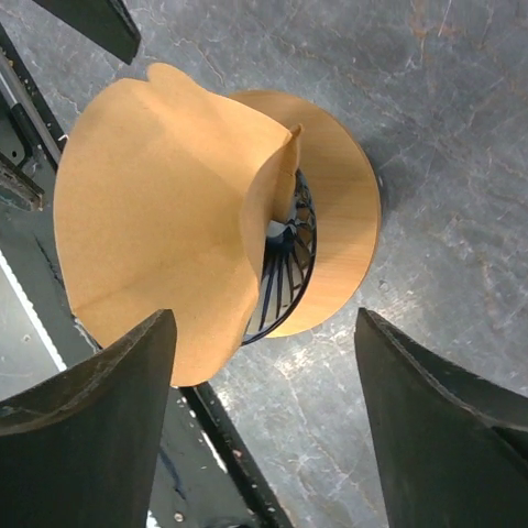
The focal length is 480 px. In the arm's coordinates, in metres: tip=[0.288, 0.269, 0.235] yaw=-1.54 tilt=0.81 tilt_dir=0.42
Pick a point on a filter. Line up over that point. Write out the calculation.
Filter: pixel (158, 220)
Where the gripper would land: (327, 278)
Error right in the image ≈ -0.063 m
Error up in the image ≈ 0.029 m
Image right, in the arm's axes = (cos(yaw), sin(yaw)) = (cos(-1.54), sin(-1.54)) = (0.031, -1.000)
Image up, in the arm's axes = (-sin(yaw), cos(yaw)) = (1.000, 0.031)
Move = error right × image right + error up × image up = -0.063 × (0.031, -1.000) + 0.029 × (1.000, 0.031) = (0.027, 0.064) m
Target = tip + move = (0.288, 0.269) + (0.027, 0.064) = (0.315, 0.333) m
Length of the move = √(0.027² + 0.064²) = 0.069 m
Lined up before the move (within 0.02 m)? 0.069 ≥ 0.02, so no
